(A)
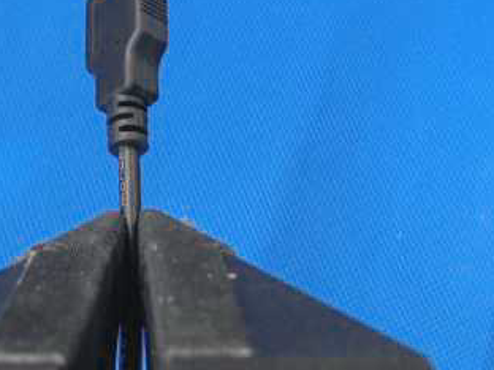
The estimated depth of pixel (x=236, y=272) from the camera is 0.122 metres.
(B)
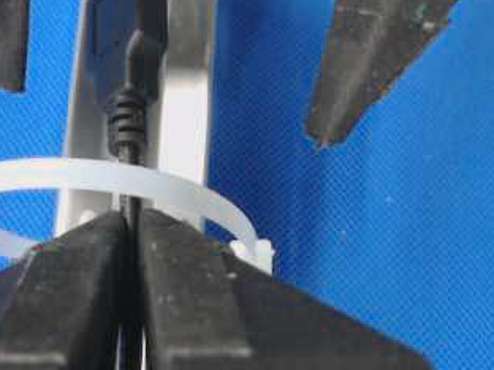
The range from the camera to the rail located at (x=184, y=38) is 0.216 metres.
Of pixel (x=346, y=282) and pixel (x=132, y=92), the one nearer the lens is pixel (x=132, y=92).
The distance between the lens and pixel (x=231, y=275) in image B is 0.120 metres.
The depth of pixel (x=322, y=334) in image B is 0.103 metres.
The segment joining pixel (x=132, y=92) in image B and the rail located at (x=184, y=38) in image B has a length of 0.068 metres.
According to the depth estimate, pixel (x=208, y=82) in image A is 0.272 metres from the camera.
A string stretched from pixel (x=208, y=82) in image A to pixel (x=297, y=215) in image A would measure 0.043 metres.
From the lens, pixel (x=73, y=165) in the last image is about 0.144 metres away.
